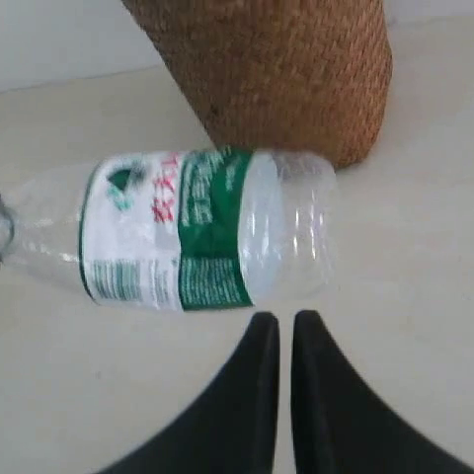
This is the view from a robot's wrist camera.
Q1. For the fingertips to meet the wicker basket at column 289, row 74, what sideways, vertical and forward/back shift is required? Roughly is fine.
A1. Right 1cm, up 4cm, forward 31cm

